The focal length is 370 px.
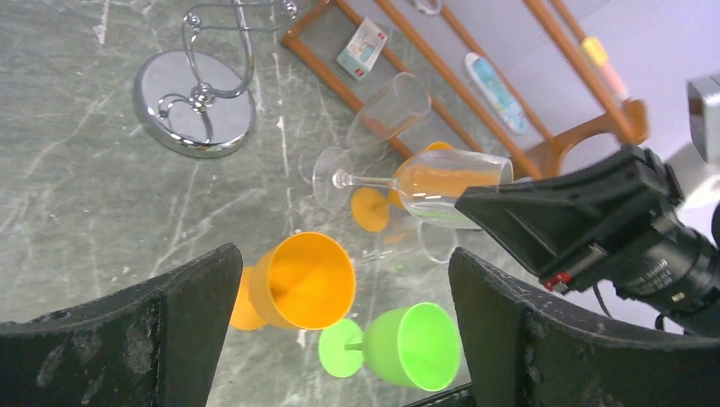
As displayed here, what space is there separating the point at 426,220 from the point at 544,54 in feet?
2.623

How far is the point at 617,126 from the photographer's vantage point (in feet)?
1.795

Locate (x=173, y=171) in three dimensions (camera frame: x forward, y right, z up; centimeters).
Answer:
(43.1, -21.9, 4.0)

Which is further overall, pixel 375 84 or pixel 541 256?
pixel 375 84

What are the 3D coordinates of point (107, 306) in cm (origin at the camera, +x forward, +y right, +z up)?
(8.1, -5.6, -2.3)

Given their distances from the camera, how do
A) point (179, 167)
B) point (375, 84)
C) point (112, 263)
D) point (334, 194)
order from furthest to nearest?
point (375, 84) > point (334, 194) > point (179, 167) > point (112, 263)

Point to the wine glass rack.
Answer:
(193, 103)

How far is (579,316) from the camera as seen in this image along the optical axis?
3.04 inches

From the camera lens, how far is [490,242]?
75.0cm

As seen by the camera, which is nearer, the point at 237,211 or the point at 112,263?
the point at 112,263

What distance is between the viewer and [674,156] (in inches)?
8.85

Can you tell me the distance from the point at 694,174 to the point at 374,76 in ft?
1.809

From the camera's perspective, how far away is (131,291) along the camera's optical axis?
0.093 metres

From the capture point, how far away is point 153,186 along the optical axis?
41.3cm

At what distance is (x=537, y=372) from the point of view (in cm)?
7.5

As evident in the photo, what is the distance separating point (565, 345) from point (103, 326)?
8.6cm

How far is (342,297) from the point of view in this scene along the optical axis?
1.099 feet

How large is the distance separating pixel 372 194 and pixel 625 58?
626 millimetres
